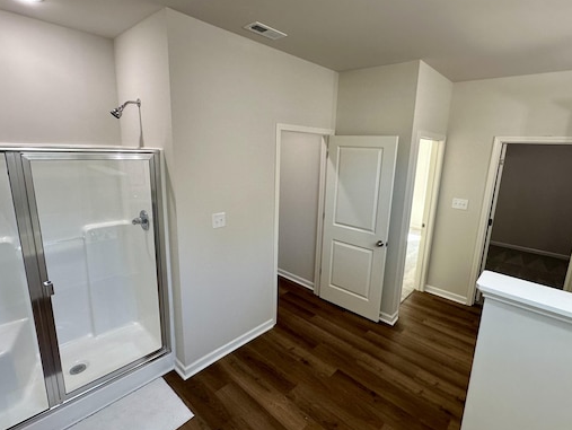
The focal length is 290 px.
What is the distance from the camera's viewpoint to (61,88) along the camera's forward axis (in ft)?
7.84

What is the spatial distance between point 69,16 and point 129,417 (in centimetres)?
283

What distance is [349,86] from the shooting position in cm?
299

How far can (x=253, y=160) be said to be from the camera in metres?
2.48

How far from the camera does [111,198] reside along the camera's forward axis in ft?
8.70

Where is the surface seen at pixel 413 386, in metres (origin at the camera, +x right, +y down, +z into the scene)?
(1.03, 1.38, 2.28)

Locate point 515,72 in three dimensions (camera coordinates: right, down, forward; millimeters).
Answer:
(2275, -1411, 2667)

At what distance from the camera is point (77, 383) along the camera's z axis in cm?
218

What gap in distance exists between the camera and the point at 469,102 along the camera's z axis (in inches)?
122

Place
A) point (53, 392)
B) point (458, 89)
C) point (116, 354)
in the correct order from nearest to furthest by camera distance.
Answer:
point (53, 392)
point (116, 354)
point (458, 89)

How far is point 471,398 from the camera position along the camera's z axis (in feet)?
3.84

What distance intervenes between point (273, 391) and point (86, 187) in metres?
2.29

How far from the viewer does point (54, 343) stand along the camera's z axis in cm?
204

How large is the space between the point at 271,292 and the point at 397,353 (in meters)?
1.33

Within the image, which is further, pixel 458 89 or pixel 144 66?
pixel 458 89

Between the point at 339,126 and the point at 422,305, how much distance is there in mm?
2384

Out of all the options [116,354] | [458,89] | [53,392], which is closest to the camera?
[53,392]

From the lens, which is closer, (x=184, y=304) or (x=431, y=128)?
(x=184, y=304)

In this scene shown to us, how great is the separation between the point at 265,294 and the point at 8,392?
1.90 m

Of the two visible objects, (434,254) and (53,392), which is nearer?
(53,392)

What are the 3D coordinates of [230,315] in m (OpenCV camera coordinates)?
(-0.48, 0.89, 2.62)

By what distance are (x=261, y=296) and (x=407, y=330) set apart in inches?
62.7

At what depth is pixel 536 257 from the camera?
5.00 meters
